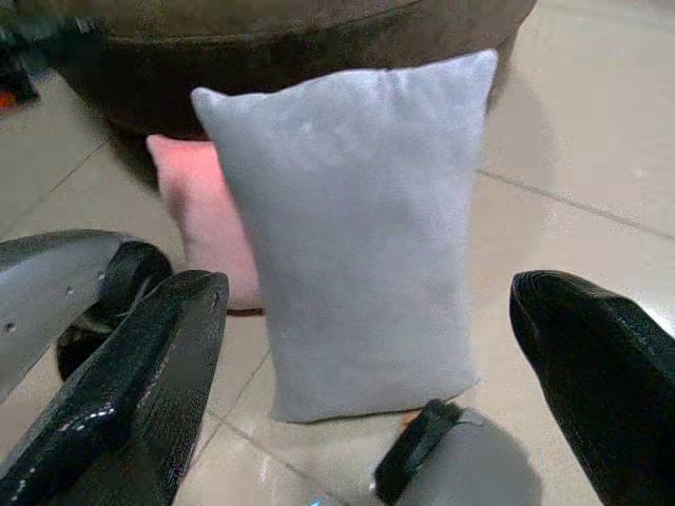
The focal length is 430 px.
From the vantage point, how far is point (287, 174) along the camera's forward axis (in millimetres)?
382

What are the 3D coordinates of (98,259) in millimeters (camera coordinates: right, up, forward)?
(-191, -9, 346)

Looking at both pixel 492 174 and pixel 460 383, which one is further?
pixel 492 174

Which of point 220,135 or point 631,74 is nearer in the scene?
point 220,135

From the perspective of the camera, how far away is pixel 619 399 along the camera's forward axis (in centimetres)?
6.8

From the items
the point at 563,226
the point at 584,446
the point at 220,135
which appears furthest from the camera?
the point at 563,226

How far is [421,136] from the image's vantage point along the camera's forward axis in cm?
37.4

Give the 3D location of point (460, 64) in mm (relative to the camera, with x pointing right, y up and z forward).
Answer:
(112, 165, 385)

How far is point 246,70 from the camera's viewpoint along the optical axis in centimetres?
45.6

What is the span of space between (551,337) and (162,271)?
392 mm

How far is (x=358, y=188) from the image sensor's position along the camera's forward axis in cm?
37.8

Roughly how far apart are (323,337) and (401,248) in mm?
126

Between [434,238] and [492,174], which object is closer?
[434,238]

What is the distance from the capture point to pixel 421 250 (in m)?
0.40

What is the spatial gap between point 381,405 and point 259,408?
17.6 cm

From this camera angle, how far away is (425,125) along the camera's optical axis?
1.227 feet

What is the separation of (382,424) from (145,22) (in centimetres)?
52.9

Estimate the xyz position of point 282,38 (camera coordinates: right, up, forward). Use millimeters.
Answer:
(-54, 212, 433)

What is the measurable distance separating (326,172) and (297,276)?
0.342 ft

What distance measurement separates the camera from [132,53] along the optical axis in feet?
1.49

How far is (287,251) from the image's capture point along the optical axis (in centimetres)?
40.6

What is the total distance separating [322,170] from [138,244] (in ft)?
0.59

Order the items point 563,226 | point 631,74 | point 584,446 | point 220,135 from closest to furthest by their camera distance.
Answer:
point 584,446 → point 220,135 → point 563,226 → point 631,74
